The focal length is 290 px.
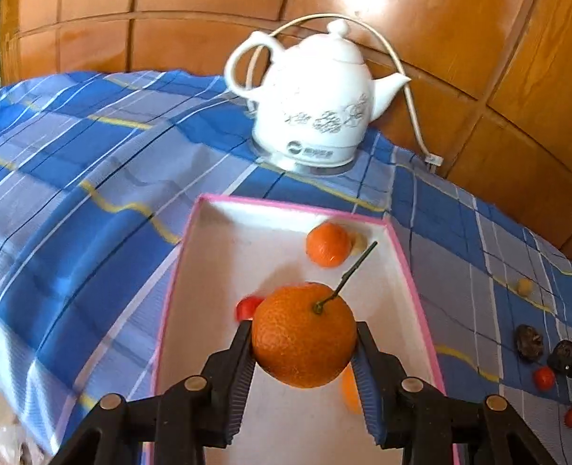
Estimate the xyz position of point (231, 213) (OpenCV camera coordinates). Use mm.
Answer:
(-50, -18, 264)

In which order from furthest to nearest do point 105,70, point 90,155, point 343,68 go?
point 105,70 → point 90,155 → point 343,68

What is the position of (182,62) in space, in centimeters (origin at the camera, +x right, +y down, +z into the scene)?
(-23.1, -37.6, 53.2)

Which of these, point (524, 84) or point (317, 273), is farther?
point (524, 84)

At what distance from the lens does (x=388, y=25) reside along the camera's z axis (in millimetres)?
369

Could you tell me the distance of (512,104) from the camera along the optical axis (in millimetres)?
357

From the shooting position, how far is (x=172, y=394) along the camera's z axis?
0.221ft

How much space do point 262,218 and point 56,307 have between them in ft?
0.636

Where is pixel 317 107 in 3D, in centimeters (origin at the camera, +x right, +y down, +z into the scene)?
(3.4, -14.1, 30.6)

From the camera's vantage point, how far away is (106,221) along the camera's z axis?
0.240 meters

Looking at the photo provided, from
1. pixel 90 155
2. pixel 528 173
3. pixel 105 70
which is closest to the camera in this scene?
pixel 90 155

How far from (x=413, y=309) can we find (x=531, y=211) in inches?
19.32

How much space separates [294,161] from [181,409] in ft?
1.067

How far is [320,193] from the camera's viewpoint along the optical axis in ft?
1.108

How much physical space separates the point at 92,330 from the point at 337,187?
302mm

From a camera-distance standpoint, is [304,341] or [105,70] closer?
[304,341]

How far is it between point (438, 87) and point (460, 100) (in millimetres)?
47

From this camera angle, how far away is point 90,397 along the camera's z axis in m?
0.136

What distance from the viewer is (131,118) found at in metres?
0.391

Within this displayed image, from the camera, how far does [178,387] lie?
7.1 cm

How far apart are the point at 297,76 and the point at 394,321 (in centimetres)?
27.6

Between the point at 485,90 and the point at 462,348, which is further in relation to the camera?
the point at 485,90

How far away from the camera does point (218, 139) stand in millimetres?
377
